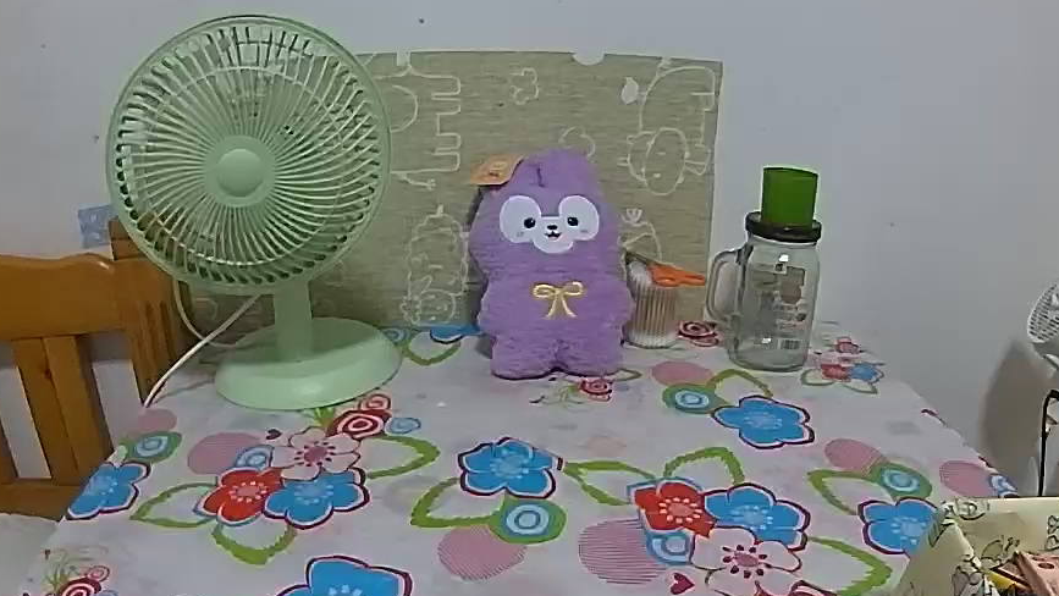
In a horizontally flipped print of this photo, which half, right or left, should you tell a friend to check for the green lid?
=> left
To move the green lid onto the spot of the plush by the shortest path, which way does it go in the image, left or right?
=> left
